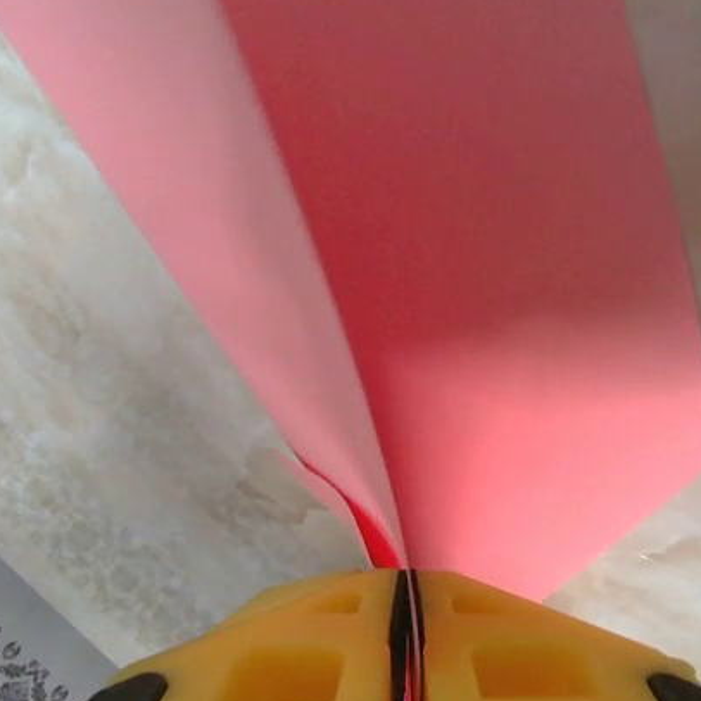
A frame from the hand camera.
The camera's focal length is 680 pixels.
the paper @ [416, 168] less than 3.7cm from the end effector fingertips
No
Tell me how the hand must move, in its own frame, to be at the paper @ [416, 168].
0.1cm right, 5.3cm up, 3.0cm forward
